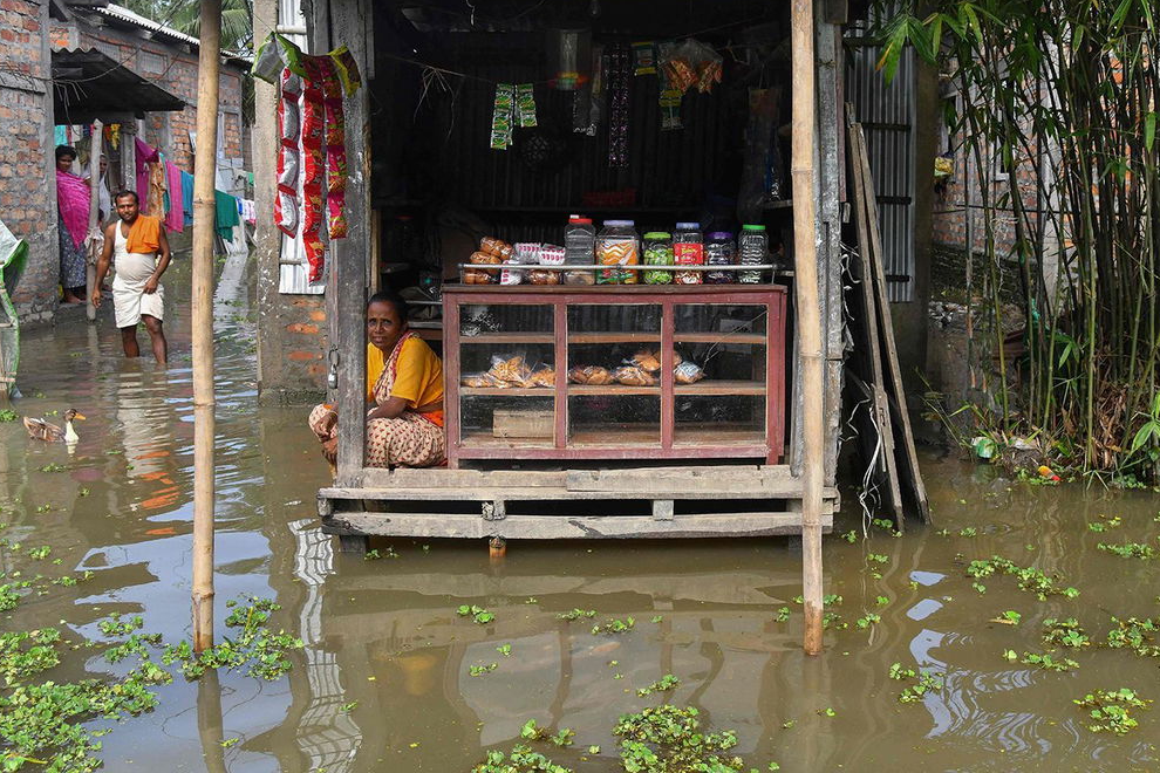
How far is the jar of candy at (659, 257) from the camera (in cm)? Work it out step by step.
Edge pixels: (657, 231), (657, 284)
Actual size: about 26.7 cm
Size in the image = 284 - 231 = 53 px
Focal length: about 1080 px
Depth = focal length * actual size / size in the image = 1080 * 26.7 / 53 = 544.1 cm
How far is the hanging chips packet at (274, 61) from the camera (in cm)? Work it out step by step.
Edge pixels: (254, 58), (303, 58)
Actual size: about 21.9 cm
Size in the image = 303 - 254 = 49 px
Depth = focal length * actual size / size in the image = 1080 * 21.9 / 49 = 482.7 cm
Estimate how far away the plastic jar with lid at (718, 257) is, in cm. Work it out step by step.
Edge pixels: (720, 230), (720, 284)
Actual size: about 27.3 cm
Size in the image = 284 - 230 = 54 px
Depth = focal length * actual size / size in the image = 1080 * 27.3 / 54 = 546.0 cm
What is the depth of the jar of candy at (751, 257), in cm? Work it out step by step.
Edge pixels: (752, 224), (752, 284)
Actual size: about 30.3 cm
Size in the image = 284 - 224 = 60 px
Depth = focal length * actual size / size in the image = 1080 * 30.3 / 60 = 545.4 cm
